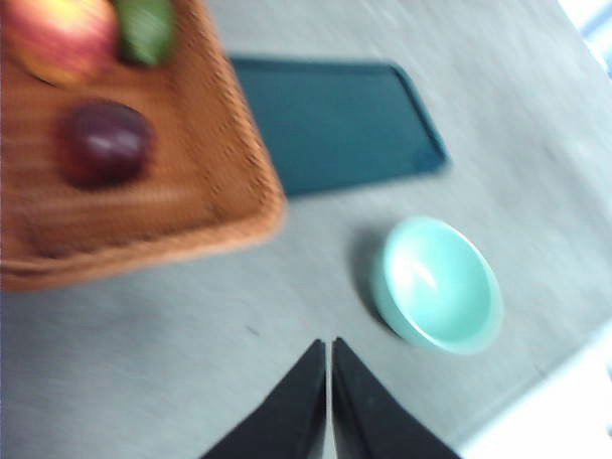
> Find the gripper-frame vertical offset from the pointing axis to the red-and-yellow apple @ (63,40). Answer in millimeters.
up 90 millimeters
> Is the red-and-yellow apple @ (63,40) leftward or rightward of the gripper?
left
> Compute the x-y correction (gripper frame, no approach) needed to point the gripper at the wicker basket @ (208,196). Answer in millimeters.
left 100 millimeters, down 25 millimeters
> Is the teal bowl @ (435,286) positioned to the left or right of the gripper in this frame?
right
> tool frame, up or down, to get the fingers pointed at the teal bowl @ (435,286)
down
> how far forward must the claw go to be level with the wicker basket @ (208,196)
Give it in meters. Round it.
0.26 meters
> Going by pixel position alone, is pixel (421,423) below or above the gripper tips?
below
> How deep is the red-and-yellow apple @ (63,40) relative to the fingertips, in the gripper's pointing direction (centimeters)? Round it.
23 centimeters
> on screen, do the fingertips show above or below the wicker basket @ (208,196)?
below
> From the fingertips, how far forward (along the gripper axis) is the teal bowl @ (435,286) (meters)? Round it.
0.31 meters
